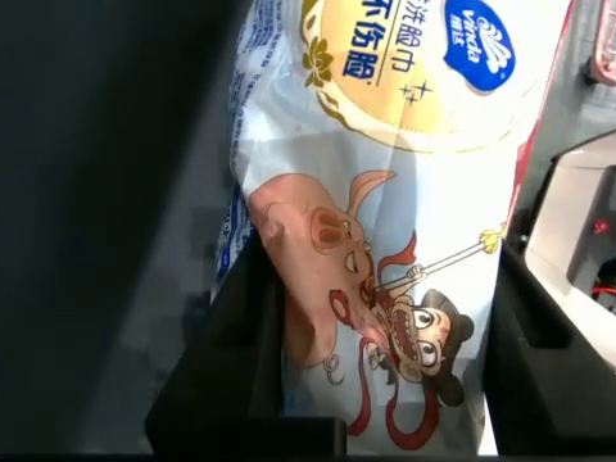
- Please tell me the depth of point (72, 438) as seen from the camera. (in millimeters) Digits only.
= 226
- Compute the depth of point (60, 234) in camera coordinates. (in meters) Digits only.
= 0.241
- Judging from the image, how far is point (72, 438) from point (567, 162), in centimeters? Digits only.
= 86.3
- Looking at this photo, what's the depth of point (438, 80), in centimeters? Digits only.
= 8.6
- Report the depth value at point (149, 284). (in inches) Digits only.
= 9.0
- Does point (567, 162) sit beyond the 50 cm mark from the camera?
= yes
